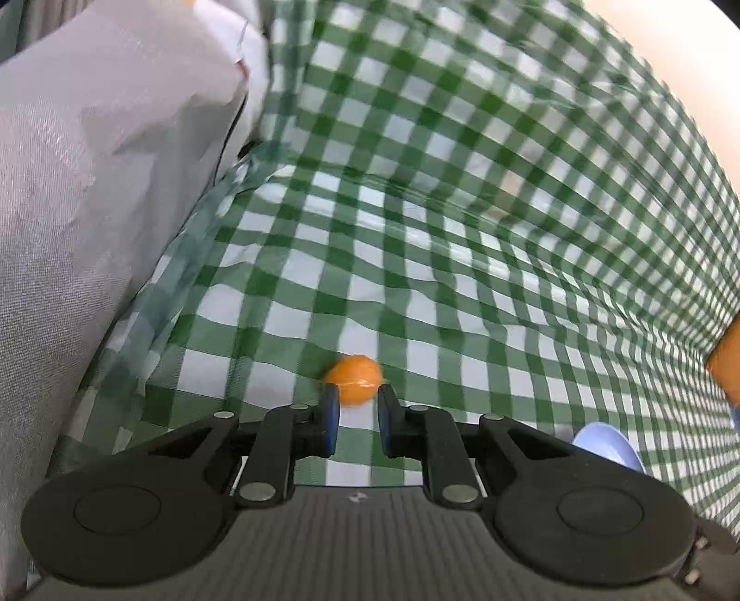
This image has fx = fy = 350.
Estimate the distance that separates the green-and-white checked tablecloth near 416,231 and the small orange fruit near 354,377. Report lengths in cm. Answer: Roughly 24.7 centimeters.
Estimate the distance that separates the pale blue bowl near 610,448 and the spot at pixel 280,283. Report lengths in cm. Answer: Roughly 41.5 centimeters.
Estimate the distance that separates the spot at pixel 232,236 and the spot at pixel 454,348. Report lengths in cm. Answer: Roughly 23.9 centimeters.
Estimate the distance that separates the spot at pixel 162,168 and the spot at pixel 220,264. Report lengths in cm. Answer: Roughly 10.4 centimeters.
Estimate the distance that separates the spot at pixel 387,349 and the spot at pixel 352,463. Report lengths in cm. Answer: Roughly 10.5 centimeters.
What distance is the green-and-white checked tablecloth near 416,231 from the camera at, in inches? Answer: Close to 16.5 inches.
